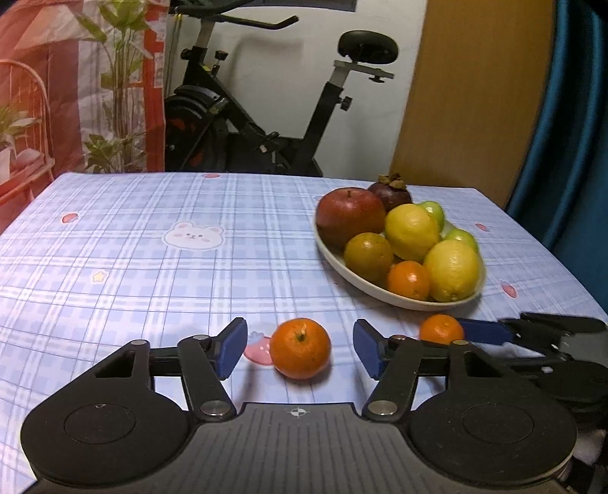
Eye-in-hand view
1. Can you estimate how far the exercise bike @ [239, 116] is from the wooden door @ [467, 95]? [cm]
80.9 centimetres
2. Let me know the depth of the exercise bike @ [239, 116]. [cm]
98.0 centimetres
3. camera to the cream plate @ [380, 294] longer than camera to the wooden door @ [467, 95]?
no
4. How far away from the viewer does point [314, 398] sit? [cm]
16.6 centimetres
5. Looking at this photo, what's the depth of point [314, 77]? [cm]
106.3 centimetres
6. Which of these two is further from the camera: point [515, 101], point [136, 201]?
point [515, 101]
